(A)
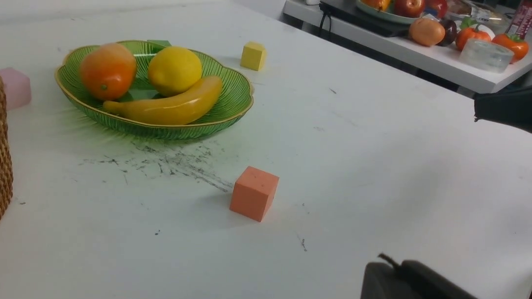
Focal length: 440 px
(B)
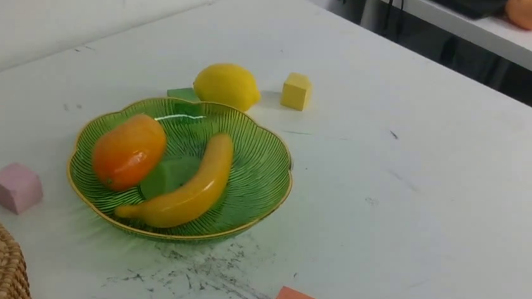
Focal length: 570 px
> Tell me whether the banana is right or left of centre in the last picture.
left
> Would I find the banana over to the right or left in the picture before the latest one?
left
